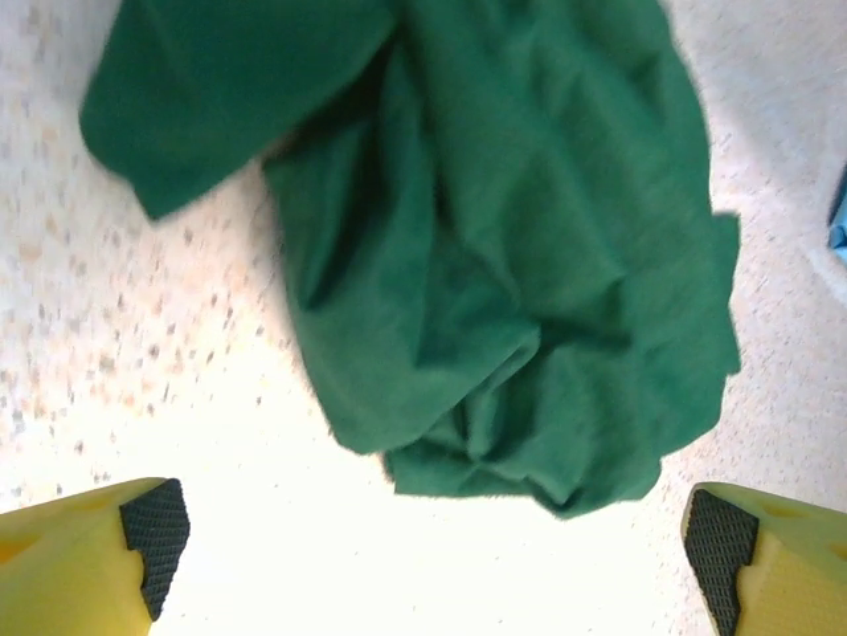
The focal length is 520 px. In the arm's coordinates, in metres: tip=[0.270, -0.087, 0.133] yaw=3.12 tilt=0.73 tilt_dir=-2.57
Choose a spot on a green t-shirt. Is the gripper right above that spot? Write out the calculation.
Green t-shirt: at (503, 265)
Where the gripper would land: (240, 385)
Offset right in the picture ~ 0.092 m
Offset up in the picture ~ 0.044 m
Picture right, in the arm's axes = (cos(yaw), sin(yaw)) = (cos(3.12), sin(3.12)) = (-1.000, 0.022)
Picture up, in the arm's axes = (-sin(yaw), cos(yaw)) = (-0.022, -1.000)
Move = offset right * picture right + offset up * picture up = 0.092 * (-1.000, 0.022) + 0.044 * (-0.022, -1.000) = (-0.093, -0.042) m
Goal = tip + move = (0.270, -0.087) + (-0.093, -0.042) = (0.177, -0.129) m
Length of the move = sqrt((-0.093)**2 + (-0.042)**2) = 0.102 m
Lined up (within 0.02 m)? 0.102 >= 0.02, so no
